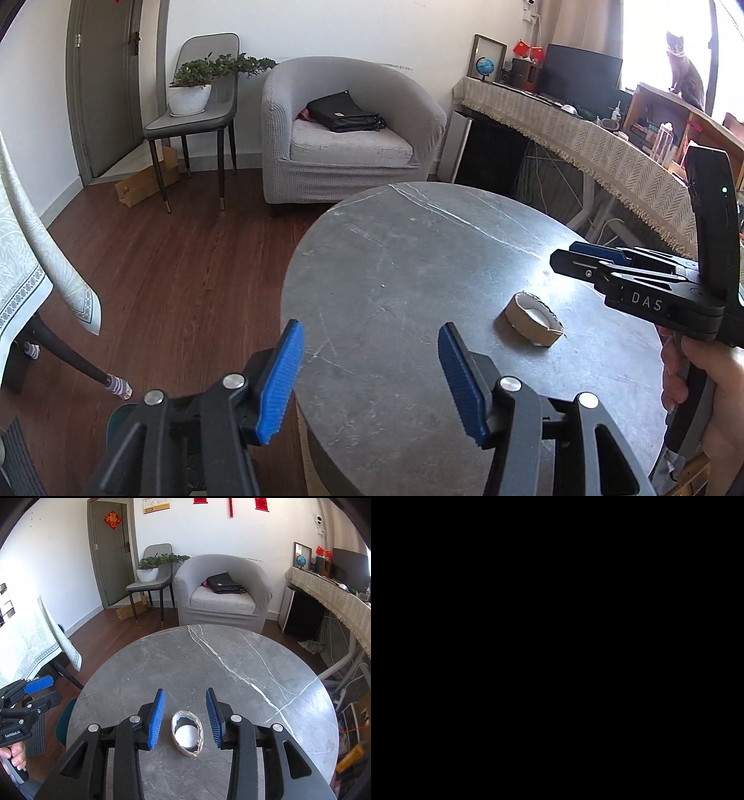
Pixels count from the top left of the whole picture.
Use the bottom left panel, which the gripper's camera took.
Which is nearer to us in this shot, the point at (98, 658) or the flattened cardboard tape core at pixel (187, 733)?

The closer one is the flattened cardboard tape core at pixel (187, 733).

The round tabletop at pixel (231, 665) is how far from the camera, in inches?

9.9 inches.

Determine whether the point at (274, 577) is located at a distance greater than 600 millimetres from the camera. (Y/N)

Y

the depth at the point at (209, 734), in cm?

Depth: 16.2 centimetres.

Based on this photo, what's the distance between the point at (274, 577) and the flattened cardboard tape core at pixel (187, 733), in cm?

Close to 164.4 centimetres.

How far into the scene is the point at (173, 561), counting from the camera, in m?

1.158 metres from the camera.

